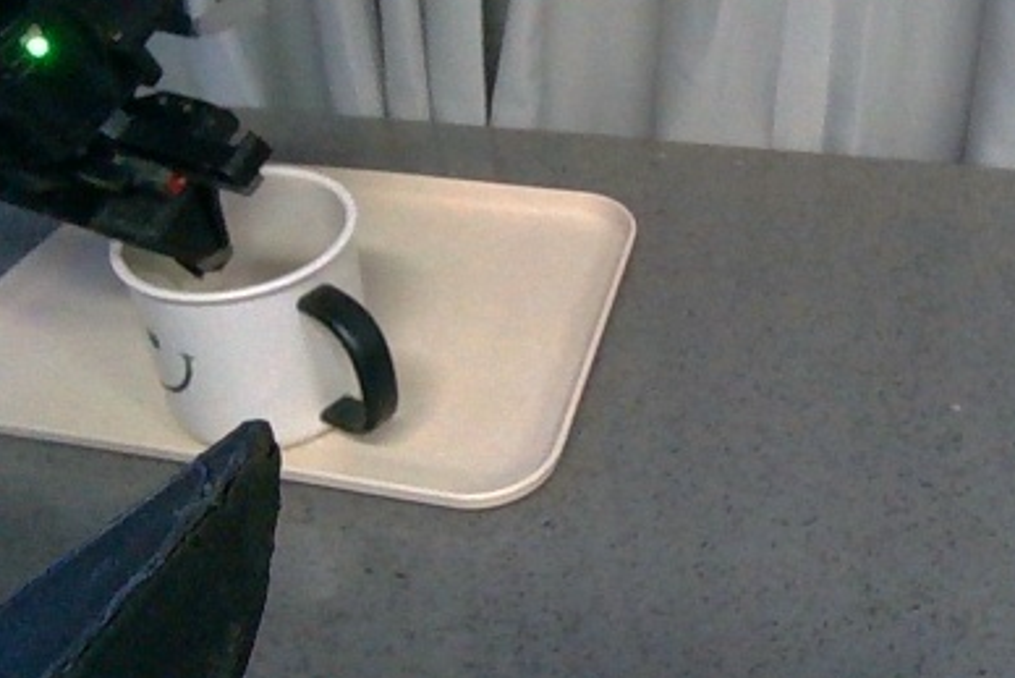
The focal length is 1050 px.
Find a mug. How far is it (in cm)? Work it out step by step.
Position in the image: (262, 341)
Endpoints: (156, 366), (361, 281)
Size in the image = sqrt((361 - 156)^2 + (366 - 281)^2) = 222 px
Physical size: about 8.6 cm
Distance from the camera = focal length * physical size / size in the image = 1050 * 8.6 / 222 = 40.7 cm
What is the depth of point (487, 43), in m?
0.670
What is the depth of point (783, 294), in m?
0.524
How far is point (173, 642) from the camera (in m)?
0.080
